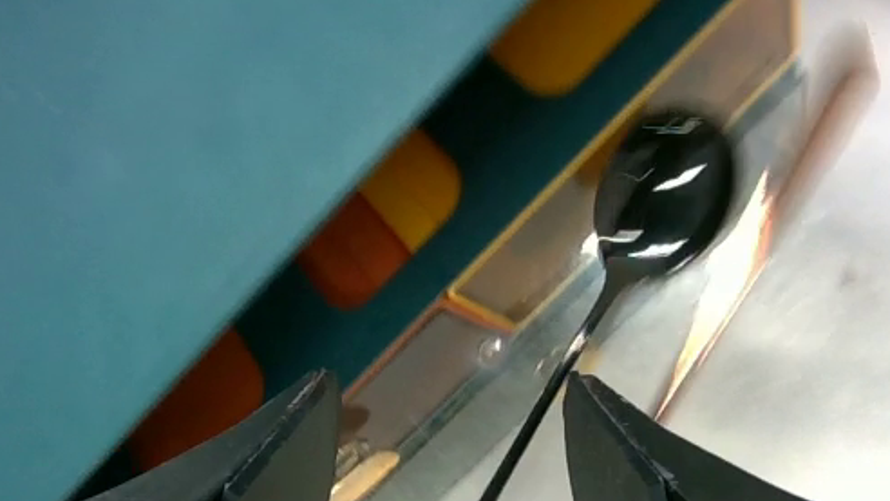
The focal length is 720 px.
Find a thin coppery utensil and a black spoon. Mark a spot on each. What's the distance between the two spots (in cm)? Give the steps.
Thin coppery utensil: pixel (740, 255), depth ≈ 35.9 cm
Black spoon: pixel (668, 179), depth ≈ 20.5 cm
Gap in the image plane ≈ 8.6 cm
Depth gap = 35.9 − 20.5 = 15.4 cm
Total distance = √(gap in the image plane² + depth gap²) = √(8.6² + 15.4²) = 17.6 cm
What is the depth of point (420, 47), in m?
0.183
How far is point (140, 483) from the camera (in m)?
0.088
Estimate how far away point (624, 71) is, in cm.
23.8
